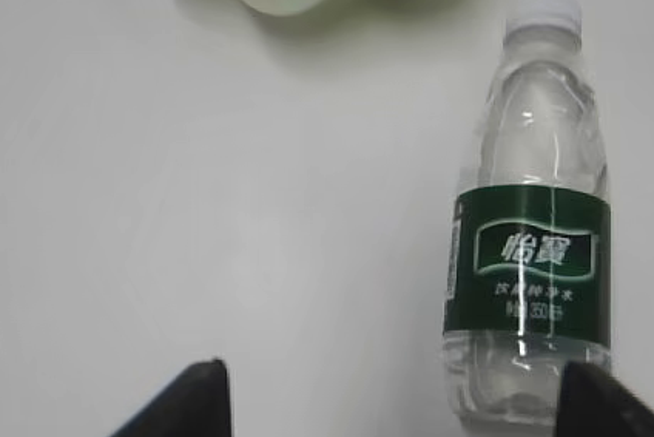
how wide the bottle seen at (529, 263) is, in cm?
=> 5.5 cm.
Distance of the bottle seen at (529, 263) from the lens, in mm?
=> 258 mm.
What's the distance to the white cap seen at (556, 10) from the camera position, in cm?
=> 31.2 cm.
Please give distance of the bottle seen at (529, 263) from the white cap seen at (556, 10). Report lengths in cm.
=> 11.6 cm.
